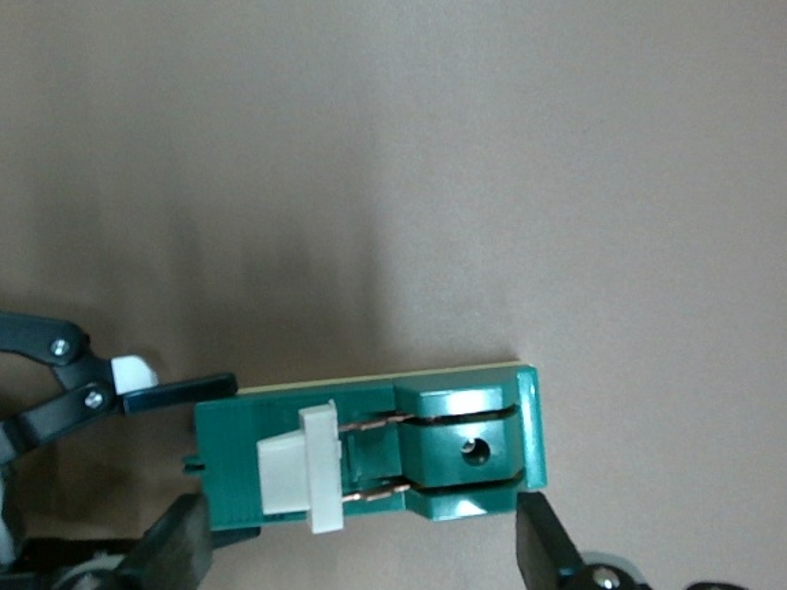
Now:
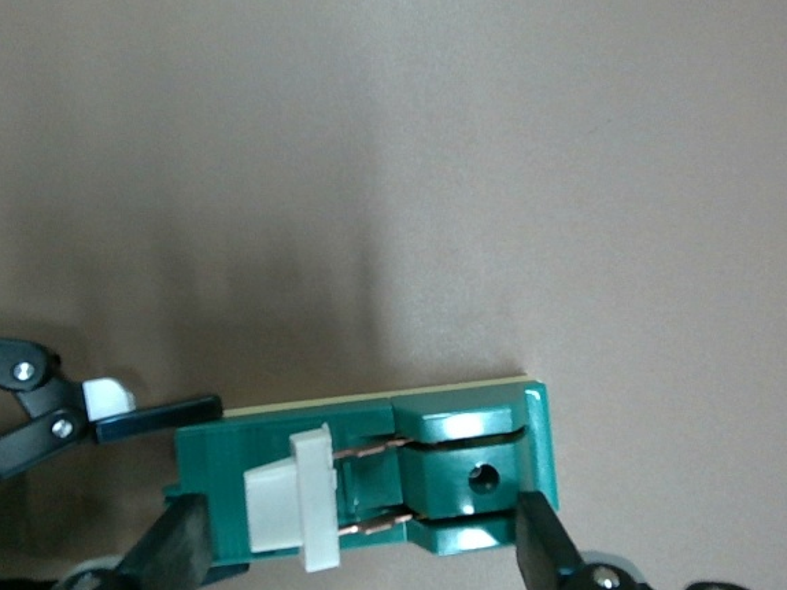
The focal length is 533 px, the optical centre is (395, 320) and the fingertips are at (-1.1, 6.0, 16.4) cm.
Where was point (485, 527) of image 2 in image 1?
[477, 496]
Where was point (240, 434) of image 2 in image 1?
[253, 408]
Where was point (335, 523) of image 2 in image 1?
[339, 490]
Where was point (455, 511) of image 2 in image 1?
[450, 480]
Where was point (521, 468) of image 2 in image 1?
[511, 443]
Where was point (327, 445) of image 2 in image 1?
[332, 418]
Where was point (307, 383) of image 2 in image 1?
[315, 364]
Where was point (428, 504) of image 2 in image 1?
[425, 474]
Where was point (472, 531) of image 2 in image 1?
[465, 500]
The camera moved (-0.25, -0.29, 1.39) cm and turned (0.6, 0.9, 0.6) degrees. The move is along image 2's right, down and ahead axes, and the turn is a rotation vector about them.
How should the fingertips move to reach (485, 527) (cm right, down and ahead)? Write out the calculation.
Match in image 1: (477, 496)
Lens distortion: small
Without the rotation = (477, 496) rotated by (-0.6, -0.9, -0.6) degrees = (471, 501)
Shift in y = 501 - 527 = -26 px
Pixels from centre = 501 - 320 = 181 px
Depth = (focal length · move down - pixels from centre · move ahead) / shift = (533 · (-0.29) - 181 · 1.39) / (-26) = (-154.57 - 251.59) / (-26) = -406.16 / (-26) = 15.6 cm
Right of the camera = (x - centre x) · depth / focal length = (485 - 395) · 15.6 / 533 = 2.6 cm
Down from the camera = (y - centre y) · depth / focal length = (527 - 320) · 15.6 / 533 = 6.1 cm
Offset = (right, down, depth) - fingertips = (2.6, 6.1, 15.6) - (-1.1, 6.0, 16.4) = (3.7, 0.1, -0.8) cm
Would the fingertips close on that exact spot? maybe
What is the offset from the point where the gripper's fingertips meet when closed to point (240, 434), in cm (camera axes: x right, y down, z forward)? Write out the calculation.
Match in image 1: (253, 408)
Lens distortion: small
Without the rotation = (253, 408) rotated by (-0.6, -0.9, -0.6) degrees = (245, 416)
Shift in y = 416 - 434 = -18 px
Pixels from centre = 416 - 320 = 96 px
Depth = (focal length · move down - pixels from centre · move ahead) / shift = (533 · (-0.29) - 96 · 1.39) / (-18) = (-154.57 - 133.44) / (-18) = -288.01 / (-18) = 16.0 cm
Right of the camera = (x - centre x) · depth / focal length = (240 - 395) · 16.0 / 533 = -4.7 cm
Down from the camera = (y - centre y) · depth / focal length = (434 - 320) · 16.0 / 533 = 3.4 cm
Offset = (right, down, depth) - fingertips = (-4.7, 3.4, 16.0) - (-1.1, 6.0, 16.4) = (-3.6, -2.6, -0.4) cm
Would the fingertips close on that exact spot? no
